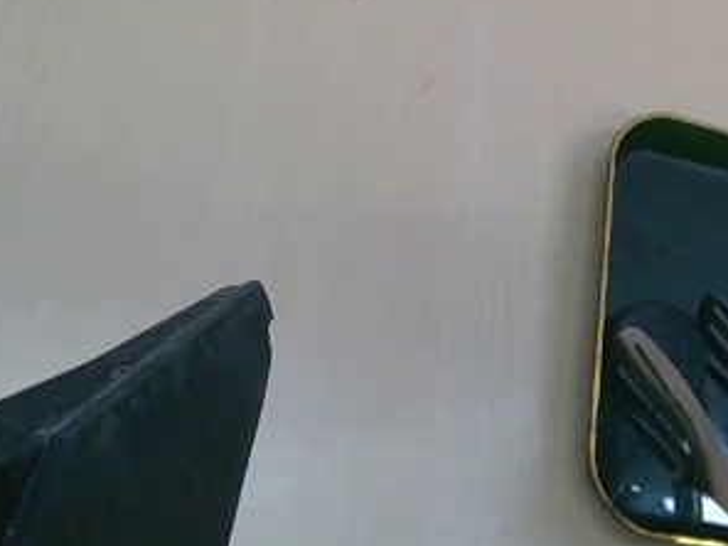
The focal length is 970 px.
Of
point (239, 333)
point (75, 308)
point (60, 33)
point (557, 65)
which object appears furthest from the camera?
point (557, 65)

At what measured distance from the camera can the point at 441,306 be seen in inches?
15.27

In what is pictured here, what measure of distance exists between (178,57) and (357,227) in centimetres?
9.9

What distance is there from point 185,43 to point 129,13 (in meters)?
0.024

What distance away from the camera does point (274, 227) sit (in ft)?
1.262

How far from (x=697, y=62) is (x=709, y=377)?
0.159 meters

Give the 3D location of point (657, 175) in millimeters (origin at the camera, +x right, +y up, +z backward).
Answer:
(134, 44, -424)

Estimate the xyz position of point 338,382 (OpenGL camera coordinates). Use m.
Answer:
(-0.008, -0.040, -0.372)

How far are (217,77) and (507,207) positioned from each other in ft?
0.426

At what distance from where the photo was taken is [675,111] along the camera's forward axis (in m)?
0.439

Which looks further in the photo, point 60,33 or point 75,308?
point 60,33

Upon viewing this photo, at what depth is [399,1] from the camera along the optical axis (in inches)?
16.75

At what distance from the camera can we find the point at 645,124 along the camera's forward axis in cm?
41.4

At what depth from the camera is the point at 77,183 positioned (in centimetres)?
37.6

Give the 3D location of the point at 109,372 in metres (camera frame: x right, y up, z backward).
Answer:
(-0.027, -0.010, -0.112)

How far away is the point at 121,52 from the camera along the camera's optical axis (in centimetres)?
39.4

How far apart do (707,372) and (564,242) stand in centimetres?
8.2

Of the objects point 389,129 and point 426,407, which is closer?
point 426,407

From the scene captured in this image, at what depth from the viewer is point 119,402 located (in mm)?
104

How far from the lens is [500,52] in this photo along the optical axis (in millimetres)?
428

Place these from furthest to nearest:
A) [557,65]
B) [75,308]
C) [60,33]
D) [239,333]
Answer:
[557,65] → [60,33] → [75,308] → [239,333]

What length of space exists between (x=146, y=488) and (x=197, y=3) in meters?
0.329
